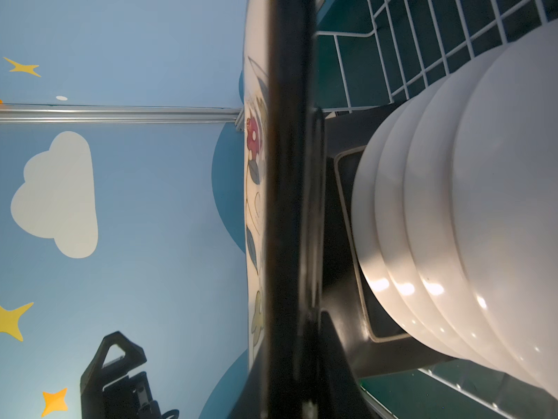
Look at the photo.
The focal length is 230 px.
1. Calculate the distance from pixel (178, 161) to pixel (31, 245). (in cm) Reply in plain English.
Straight-line distance, pixel (178, 161) to pixel (31, 245): 38.7 cm.
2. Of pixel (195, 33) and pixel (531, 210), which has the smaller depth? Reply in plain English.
Comparing pixel (195, 33) and pixel (531, 210), the smaller distance from the camera belongs to pixel (531, 210).
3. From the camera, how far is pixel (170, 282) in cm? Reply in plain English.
In camera coordinates, pixel (170, 282) has a depth of 72.4 cm.
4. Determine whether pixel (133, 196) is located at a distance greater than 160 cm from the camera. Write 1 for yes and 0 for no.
0
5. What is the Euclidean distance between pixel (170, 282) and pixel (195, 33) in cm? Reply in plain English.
Measured point to point, pixel (170, 282) and pixel (195, 33) are 60.9 cm apart.
